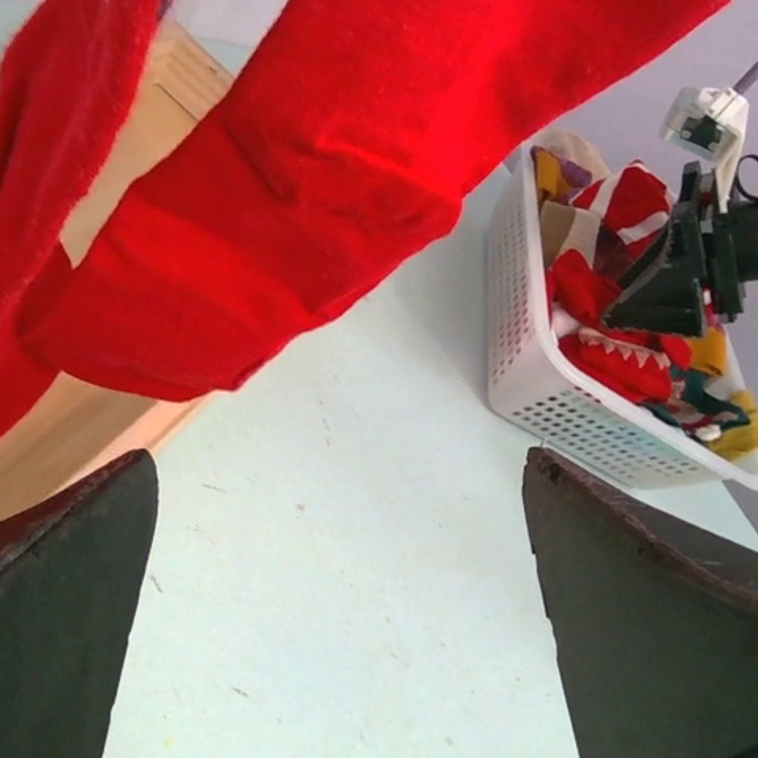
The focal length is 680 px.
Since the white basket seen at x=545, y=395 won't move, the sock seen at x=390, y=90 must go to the right in the image to meet it.
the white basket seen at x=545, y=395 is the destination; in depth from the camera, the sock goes farther
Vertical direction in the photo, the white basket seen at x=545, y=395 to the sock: up.
